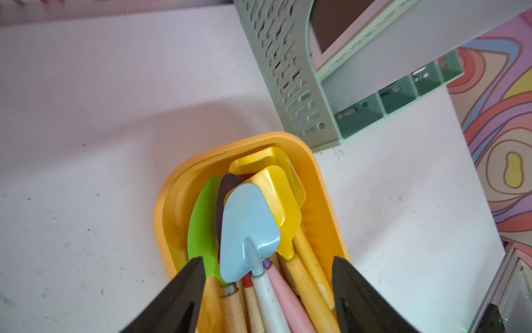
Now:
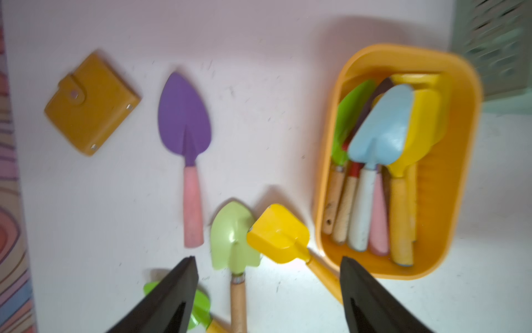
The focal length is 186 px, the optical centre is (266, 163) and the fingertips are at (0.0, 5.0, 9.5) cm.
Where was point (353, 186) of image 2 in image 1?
[254, 298]
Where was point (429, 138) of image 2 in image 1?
[295, 204]
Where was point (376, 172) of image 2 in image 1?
[267, 269]
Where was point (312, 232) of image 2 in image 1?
out of view
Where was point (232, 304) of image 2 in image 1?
out of view
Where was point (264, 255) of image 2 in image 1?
out of view
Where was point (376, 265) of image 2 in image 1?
out of view
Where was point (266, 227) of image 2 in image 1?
out of view
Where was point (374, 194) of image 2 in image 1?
[277, 293]
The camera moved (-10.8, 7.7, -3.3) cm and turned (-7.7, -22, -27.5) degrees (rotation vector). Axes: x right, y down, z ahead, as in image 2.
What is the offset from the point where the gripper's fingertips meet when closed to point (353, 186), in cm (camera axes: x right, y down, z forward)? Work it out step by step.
Same point in image 1: (254, 298)
Lens distortion: small
Without the rotation = (254, 298) rotated by (7.7, 22, 27.5) degrees = (271, 260)
Disparity in x = 271 - 353 = -82 px
Pixels from centre = 271 - 266 = 5 px
Depth = (focal length * move right - pixels from centre * move ahead) / disparity = (186 * (-10.8) - 5 * (-3.3)) / (-82) = (-2008.8 - (-16.5)) / (-82) = -1992.3 / (-82) = 24.3 cm
Right of the camera ~ 11.4 cm
Down from the camera ~ 2.8 cm
From the fingertips = (right, down, depth) - fingertips = (11.4, 2.8, 24.3) - (0.0, 5.0, 9.5) = (11.4, -2.2, 14.8) cm
Would the fingertips close on that exact spot? no
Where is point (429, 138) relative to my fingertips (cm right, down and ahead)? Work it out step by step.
Same point in image 1: (295, 204)
Lens distortion: small
Without the rotation = (295, 204) rotated by (7.7, 22, 27.5) degrees = (352, 210)
Disparity in x = 352 - 429 = -77 px
Pixels from centre = 352 - 266 = 86 px
Depth = (focal length * move right - pixels from centre * move ahead) / disparity = (186 * (-10.8) - 86 * (-3.3)) / (-77) = (-2008.8 - (-283.8)) / (-77) = -1725 / (-77) = 22.4 cm
Right of the camera ~ 19.6 cm
Down from the camera ~ -2.8 cm
From the fingertips = (right, down, depth) - fingertips = (19.6, -2.8, 22.4) - (0.0, 5.0, 9.5) = (19.6, -7.8, 12.9) cm
Would the fingertips close on that exact spot? no
